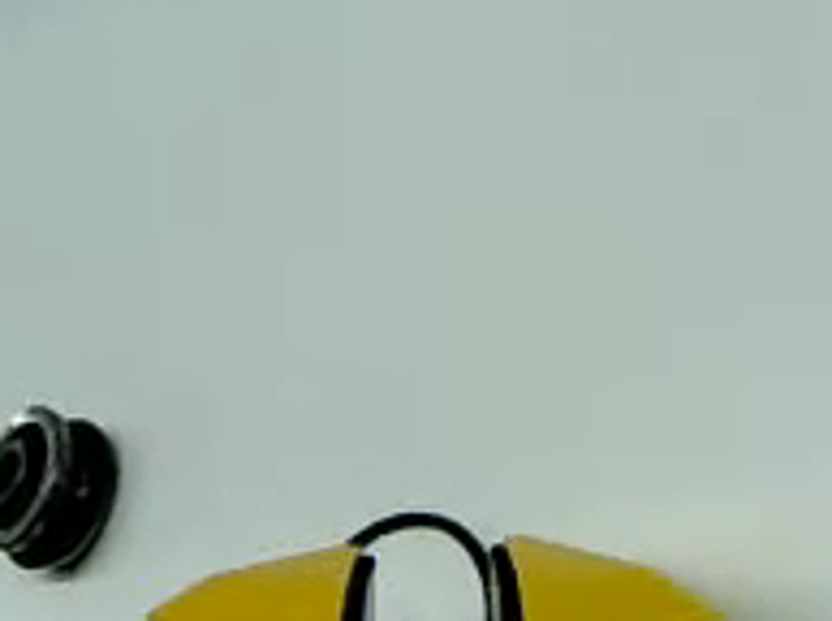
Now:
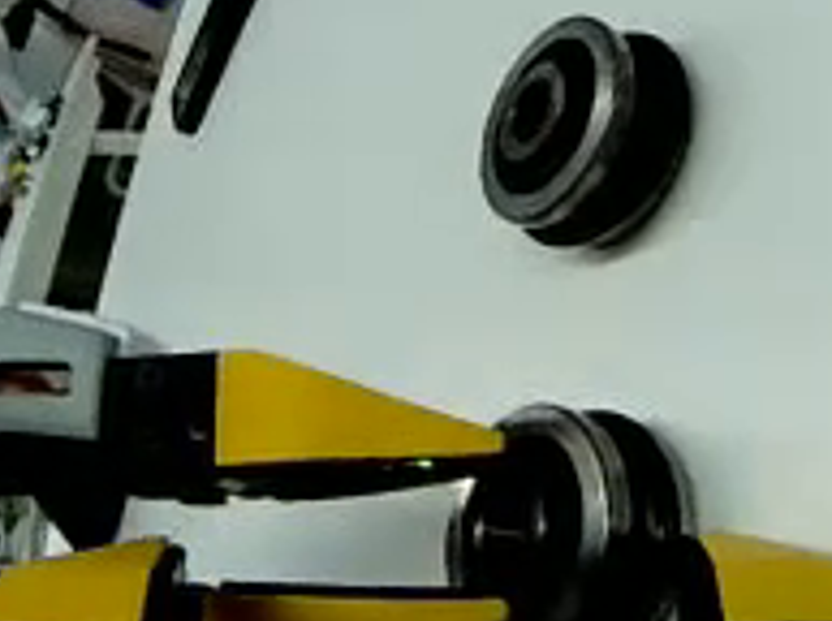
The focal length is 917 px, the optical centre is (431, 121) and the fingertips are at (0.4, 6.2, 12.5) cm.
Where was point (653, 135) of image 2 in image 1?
[79, 506]
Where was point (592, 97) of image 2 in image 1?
[43, 472]
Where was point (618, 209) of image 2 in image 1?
[58, 549]
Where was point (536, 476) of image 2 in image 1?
out of view
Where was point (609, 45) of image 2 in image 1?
[58, 434]
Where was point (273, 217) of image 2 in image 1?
out of view
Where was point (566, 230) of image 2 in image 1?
[25, 557]
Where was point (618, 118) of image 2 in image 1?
[57, 491]
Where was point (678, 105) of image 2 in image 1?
[105, 481]
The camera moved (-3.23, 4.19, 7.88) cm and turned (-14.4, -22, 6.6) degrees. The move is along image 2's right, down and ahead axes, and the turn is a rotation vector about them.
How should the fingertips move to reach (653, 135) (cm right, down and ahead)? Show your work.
Same point in image 1: (79, 506)
Lens distortion: too large to triangulate
Depth ≈ 15.6 cm
Right of the camera = (x − centre x) × depth ÷ focal length = (653 − 431) × 15.6 ÷ 917 = 3.8 cm
Down from the camera = (y − centre y) × depth ÷ focal length = (135 − 121) × 15.6 ÷ 917 = 0.2 cm
From the fingertips = (right, down, depth) − fingertips = (3.8, 0.2, 15.6) − (0.4, 6.2, 12.5) = (3.4, -6.0, 3.1) cm
If I closed now, would that point be between the fingertips? no
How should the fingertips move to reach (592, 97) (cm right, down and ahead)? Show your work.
Same point in image 1: (43, 472)
Lens distortion: too large to triangulate
Depth ≈ 16.0 cm
Right of the camera = (x − centre x) × depth ÷ focal length = (592 − 431) × 16.0 ÷ 917 = 2.8 cm
Down from the camera = (y − centre y) × depth ÷ focal length = (97 − 121) × 16.0 ÷ 917 = -0.4 cm
From the fingertips = (right, down, depth) − fingertips = (2.8, -0.4, 16.0) − (0.4, 6.2, 12.5) = (2.4, -6.6, 3.5) cm
If I closed now, would that point be between the fingertips? no
